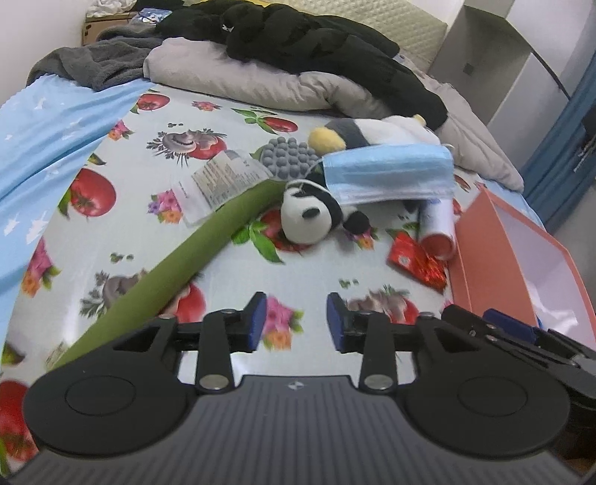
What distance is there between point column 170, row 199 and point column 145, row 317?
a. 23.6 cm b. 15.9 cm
b. 15.9 cm

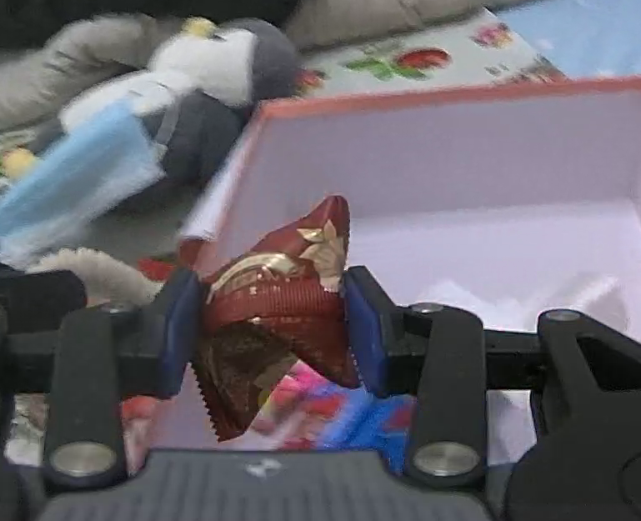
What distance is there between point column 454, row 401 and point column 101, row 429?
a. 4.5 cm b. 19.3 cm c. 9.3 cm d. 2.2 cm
a. 4.5 cm

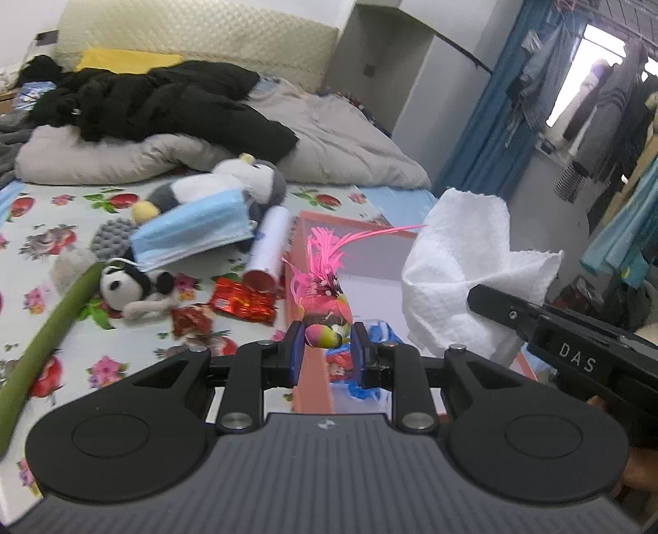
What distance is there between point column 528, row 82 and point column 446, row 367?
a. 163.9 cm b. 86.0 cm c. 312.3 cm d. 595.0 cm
a. 163.9 cm

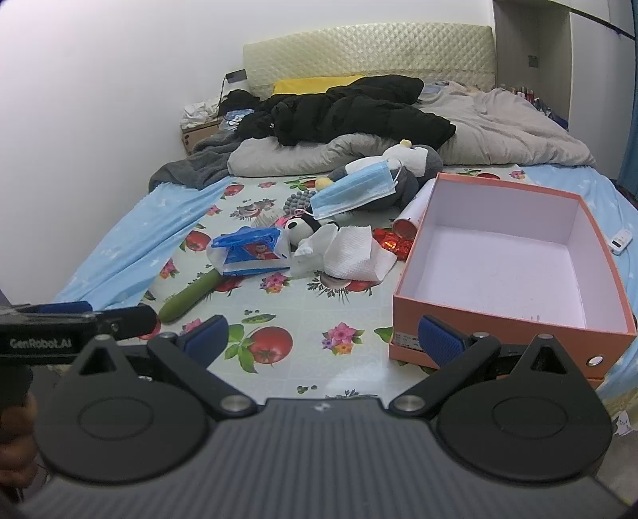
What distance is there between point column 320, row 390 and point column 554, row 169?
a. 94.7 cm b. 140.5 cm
a. 94.7 cm

